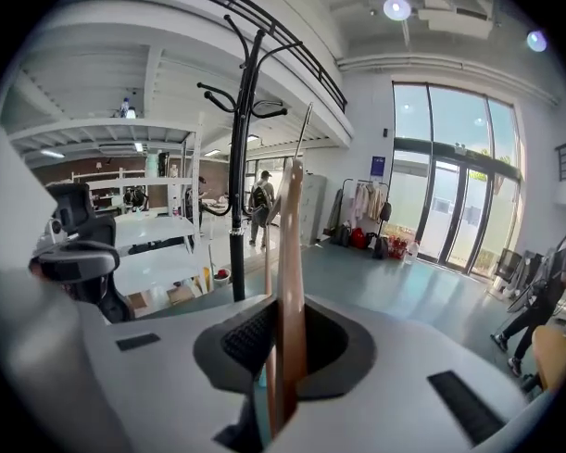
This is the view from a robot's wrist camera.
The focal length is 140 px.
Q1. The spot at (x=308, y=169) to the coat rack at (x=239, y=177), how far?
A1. approx 3.98m

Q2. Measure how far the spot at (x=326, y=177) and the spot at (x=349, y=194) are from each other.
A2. The distance is about 0.84m.

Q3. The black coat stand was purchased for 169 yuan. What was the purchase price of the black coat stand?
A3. 169 yuan

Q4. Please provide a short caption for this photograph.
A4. Bright open workspace with coat stand

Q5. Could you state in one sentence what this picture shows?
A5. The picture shows a wide-angle view of a high-ceilinged indoor workspace with a black coat stand, desks, a rack of clothes and large glass doors.

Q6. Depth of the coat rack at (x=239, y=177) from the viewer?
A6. Estimated at 0.43m.

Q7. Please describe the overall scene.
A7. The scene is a spacious indoor workspace with a raised mezzanine and tall glass doors that admit daylight. A black coat stand rises near the centre, with white desks and dark office chairs to the left and a rack of hanging clothes near the far wall. A person stands in the background, and another person is partly visible at the right edge.

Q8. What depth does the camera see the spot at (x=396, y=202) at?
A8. Estimated at 2.68m.

